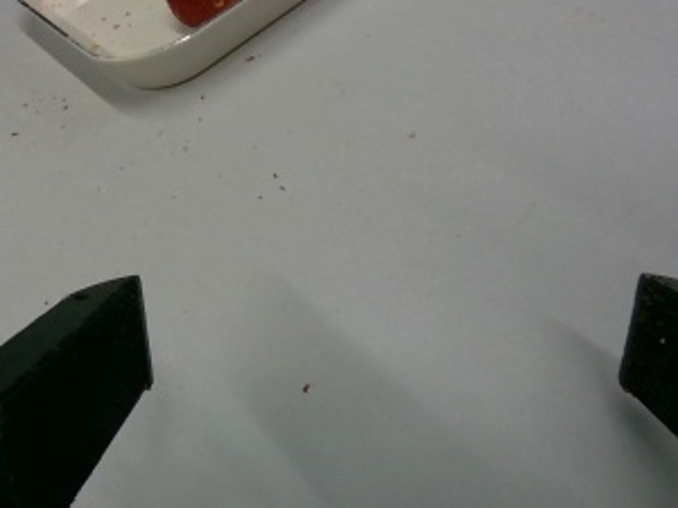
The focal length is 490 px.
Prompt: what's the real distance the surface at (667, 211) to the surface at (536, 484)
Answer in m.
Response: 0.076 meters.

Prompt: How far apart are the surface at (405, 389) and the surface at (378, 321) in real space, point to point in m?
Response: 0.018 meters.

Prompt: What is the distance between the camera and the surface at (116, 335) in m?
Response: 0.081 meters.

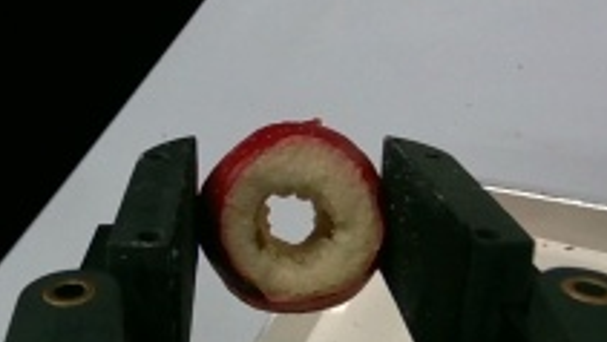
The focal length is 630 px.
Prompt: what's the real distance the surface at (455, 208) to the surface at (453, 303)
Answer in m.
Response: 0.011 meters.

Prompt: How far apart are the surface at (539, 211) and the surface at (44, 314) in real space, point to point in m?
Response: 0.197 meters.

Prompt: What is the distance between the camera and the surface at (576, 306) in m?
Response: 0.068 meters.

